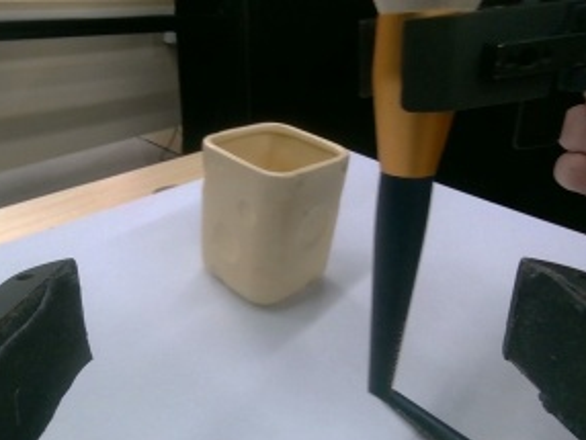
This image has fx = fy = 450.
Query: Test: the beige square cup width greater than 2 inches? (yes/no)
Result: Yes
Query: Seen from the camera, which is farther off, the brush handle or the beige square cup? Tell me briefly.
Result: the beige square cup
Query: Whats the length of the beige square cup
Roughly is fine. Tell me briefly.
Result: Roughly 5 inches at its longest.
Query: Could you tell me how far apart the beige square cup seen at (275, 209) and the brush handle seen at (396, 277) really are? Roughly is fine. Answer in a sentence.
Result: It's about 5 inches.
